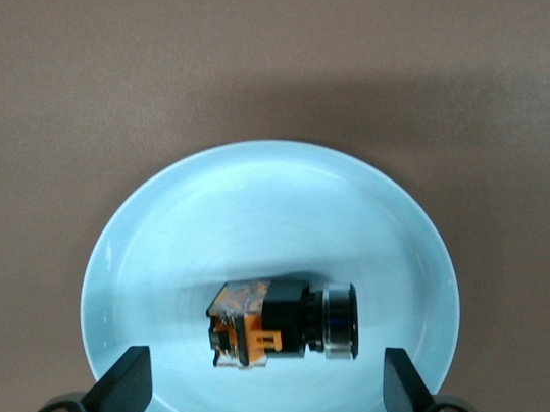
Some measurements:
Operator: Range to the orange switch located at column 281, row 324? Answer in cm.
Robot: 17.1 cm
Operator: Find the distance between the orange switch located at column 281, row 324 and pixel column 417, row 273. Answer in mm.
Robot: 76 mm
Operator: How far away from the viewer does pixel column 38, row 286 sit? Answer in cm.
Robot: 21.1 cm
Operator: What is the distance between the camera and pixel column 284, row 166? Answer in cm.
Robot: 18.4 cm
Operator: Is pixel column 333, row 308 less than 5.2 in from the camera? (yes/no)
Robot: no
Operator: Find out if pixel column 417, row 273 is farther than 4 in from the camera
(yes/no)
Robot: yes
